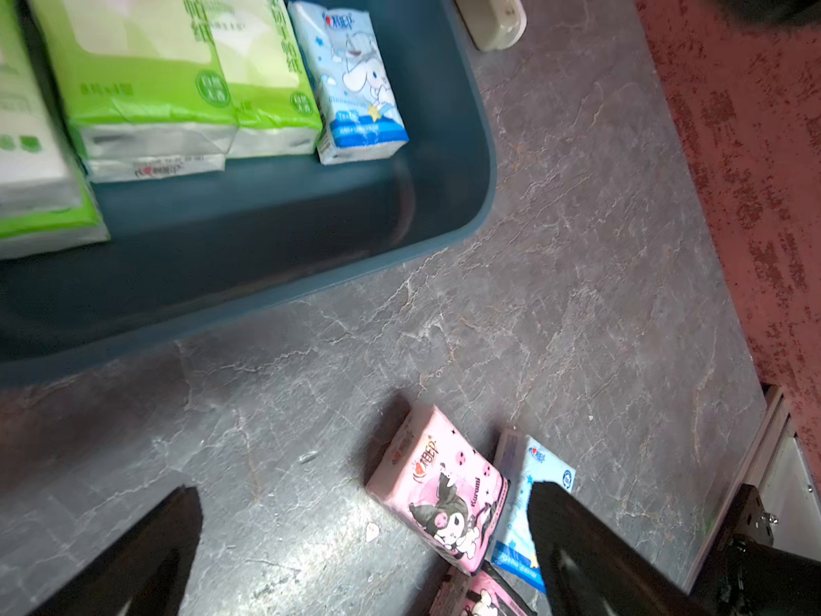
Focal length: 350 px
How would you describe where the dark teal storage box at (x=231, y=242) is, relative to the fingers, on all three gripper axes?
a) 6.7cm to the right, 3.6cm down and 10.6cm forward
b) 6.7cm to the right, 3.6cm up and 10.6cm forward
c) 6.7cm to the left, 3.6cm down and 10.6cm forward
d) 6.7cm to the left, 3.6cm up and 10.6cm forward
d
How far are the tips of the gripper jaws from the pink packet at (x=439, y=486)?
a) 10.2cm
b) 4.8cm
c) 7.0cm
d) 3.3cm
a
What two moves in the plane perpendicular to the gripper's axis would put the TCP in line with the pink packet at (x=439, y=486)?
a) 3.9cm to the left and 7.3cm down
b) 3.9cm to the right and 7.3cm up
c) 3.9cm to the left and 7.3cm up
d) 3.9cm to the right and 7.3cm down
d
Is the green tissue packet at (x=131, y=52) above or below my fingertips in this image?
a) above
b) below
a
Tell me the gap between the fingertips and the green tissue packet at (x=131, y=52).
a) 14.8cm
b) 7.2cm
a
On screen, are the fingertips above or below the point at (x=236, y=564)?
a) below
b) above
b
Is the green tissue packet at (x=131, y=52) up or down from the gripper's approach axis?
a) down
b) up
b
